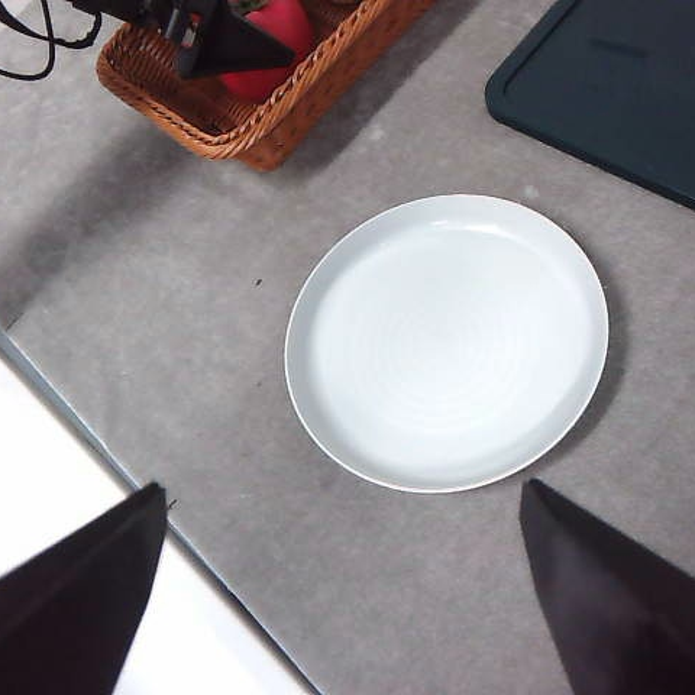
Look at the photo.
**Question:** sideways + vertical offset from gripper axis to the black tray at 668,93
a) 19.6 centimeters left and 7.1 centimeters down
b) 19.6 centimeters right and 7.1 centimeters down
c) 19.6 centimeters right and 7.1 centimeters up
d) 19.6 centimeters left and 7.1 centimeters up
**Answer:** c)

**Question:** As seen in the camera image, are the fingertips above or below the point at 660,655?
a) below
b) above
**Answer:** b)

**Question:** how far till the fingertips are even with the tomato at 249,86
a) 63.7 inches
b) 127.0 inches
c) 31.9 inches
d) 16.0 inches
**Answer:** d)

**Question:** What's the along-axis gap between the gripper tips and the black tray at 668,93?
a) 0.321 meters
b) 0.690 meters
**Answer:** a)

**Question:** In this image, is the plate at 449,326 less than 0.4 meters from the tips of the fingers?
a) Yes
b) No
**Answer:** a)

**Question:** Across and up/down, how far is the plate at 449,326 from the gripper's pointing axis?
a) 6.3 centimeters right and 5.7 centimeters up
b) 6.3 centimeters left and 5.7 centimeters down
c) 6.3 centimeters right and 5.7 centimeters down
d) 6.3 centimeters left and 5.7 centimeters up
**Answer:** c)

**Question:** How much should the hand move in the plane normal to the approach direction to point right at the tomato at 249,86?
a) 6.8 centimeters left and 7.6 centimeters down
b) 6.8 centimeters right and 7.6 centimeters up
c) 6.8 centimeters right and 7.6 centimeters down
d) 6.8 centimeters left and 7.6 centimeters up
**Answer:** d)

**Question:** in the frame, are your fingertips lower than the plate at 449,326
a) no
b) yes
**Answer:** b)

